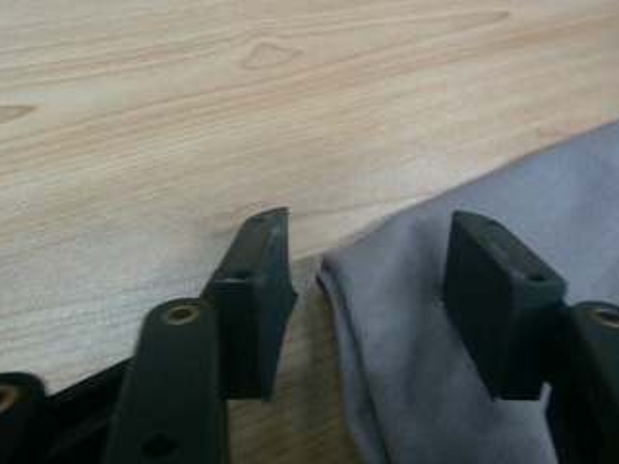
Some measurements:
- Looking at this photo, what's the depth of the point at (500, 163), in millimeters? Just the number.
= 135
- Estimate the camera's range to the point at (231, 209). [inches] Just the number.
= 4.7
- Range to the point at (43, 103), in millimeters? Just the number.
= 129
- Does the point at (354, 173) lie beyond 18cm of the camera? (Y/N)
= N
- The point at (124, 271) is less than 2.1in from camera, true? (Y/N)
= N
